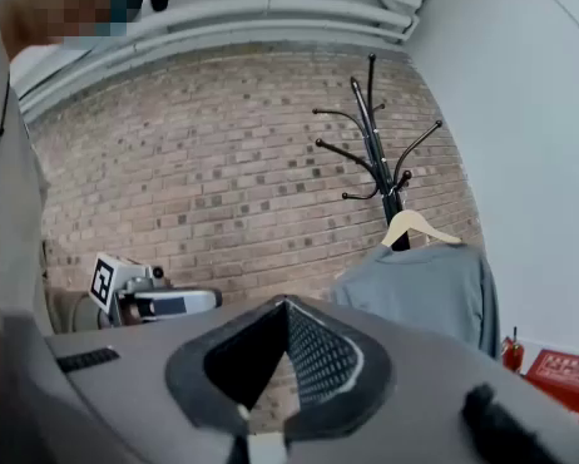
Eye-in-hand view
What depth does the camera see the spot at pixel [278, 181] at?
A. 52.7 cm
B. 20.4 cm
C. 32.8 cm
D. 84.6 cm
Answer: D. 84.6 cm
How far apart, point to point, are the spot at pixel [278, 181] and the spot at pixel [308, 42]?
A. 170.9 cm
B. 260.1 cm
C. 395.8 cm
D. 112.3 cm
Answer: D. 112.3 cm
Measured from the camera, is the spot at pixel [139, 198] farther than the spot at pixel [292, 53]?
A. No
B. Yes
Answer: A. No
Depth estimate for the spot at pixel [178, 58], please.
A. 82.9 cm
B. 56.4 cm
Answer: A. 82.9 cm
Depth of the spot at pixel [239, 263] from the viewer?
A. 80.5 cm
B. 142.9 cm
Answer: A. 80.5 cm
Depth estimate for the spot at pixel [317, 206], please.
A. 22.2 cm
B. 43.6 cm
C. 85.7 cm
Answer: C. 85.7 cm
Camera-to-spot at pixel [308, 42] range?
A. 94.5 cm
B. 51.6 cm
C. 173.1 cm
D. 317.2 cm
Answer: A. 94.5 cm
